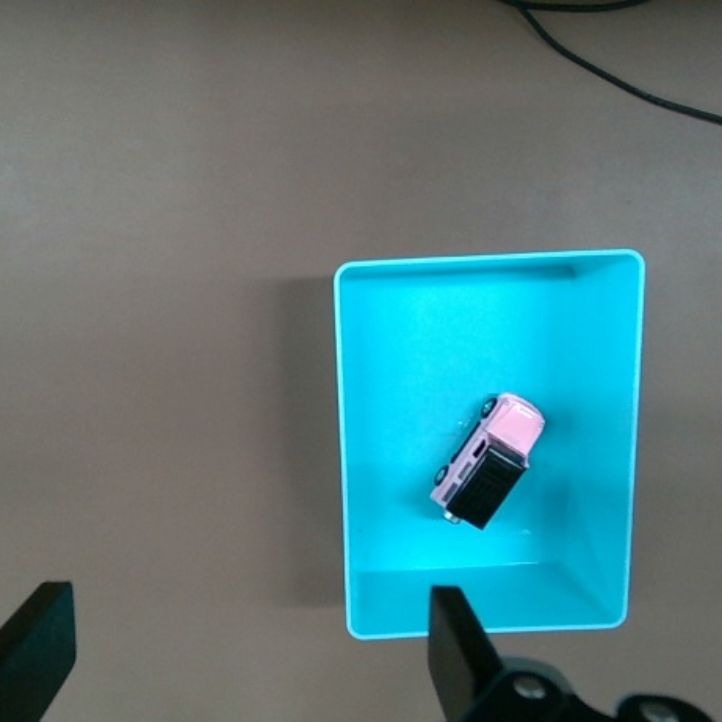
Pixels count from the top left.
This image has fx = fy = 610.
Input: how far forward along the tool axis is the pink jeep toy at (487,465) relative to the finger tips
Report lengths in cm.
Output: 37.0
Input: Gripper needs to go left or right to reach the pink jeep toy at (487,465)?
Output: right
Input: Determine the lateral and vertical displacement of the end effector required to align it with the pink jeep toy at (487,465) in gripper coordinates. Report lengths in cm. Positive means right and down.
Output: 18.4, 6.2
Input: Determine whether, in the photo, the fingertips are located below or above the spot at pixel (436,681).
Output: above
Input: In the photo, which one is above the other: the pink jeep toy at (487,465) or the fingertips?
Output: the pink jeep toy at (487,465)
